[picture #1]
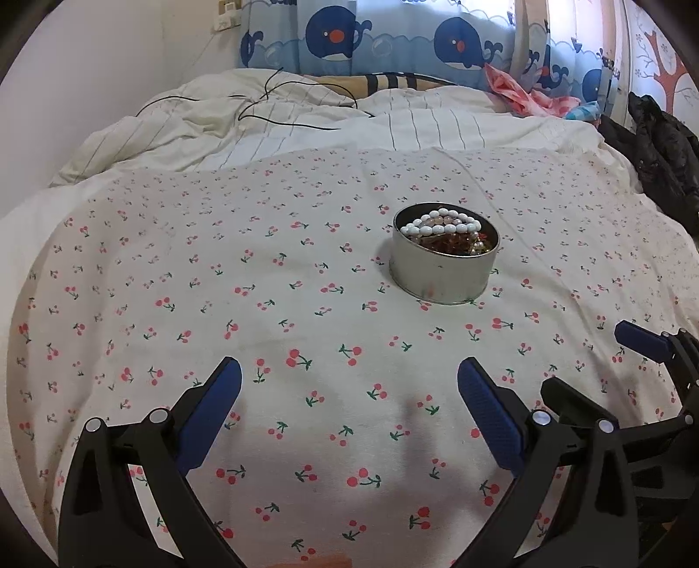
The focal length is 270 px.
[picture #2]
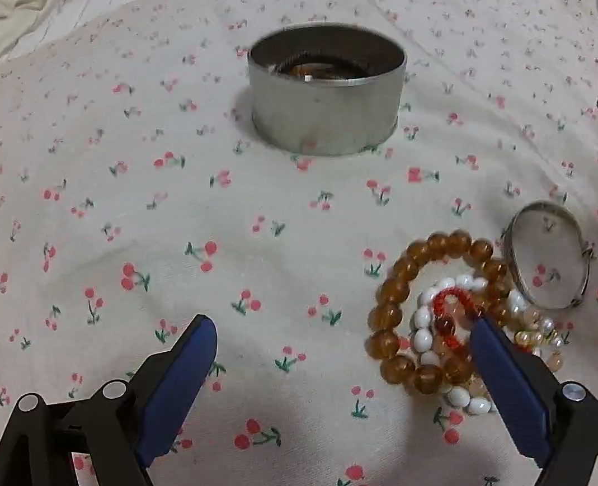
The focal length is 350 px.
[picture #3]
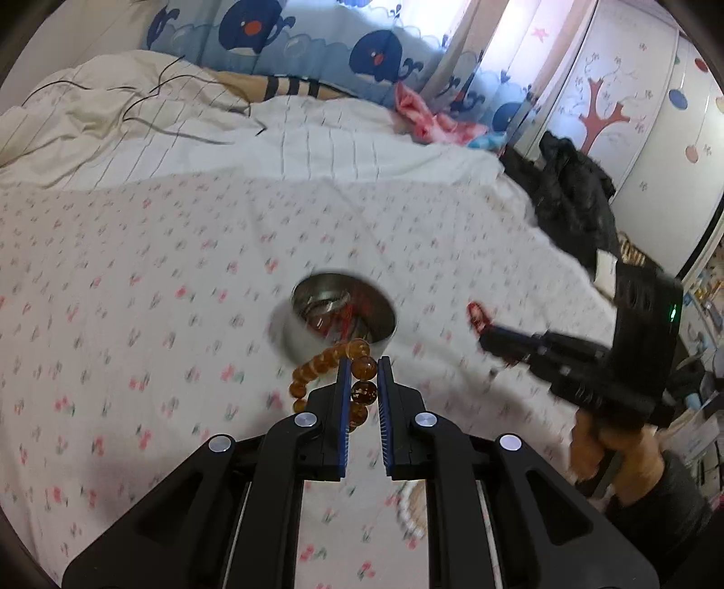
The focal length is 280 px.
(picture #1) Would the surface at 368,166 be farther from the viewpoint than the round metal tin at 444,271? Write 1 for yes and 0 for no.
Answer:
1
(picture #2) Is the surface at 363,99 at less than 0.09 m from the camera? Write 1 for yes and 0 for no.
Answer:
0
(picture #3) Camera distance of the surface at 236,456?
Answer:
0.062 m or so.
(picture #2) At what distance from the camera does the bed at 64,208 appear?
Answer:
Its depth is about 0.167 m.
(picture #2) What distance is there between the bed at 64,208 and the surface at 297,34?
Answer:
My estimate is 0.190 m.
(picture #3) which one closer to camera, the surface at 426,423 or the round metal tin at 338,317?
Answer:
The surface at 426,423.
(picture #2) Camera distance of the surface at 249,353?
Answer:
Depth: 0.134 m.
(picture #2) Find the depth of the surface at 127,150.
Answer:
I'd say 0.190 m.
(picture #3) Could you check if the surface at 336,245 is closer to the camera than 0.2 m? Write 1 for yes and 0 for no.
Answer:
0
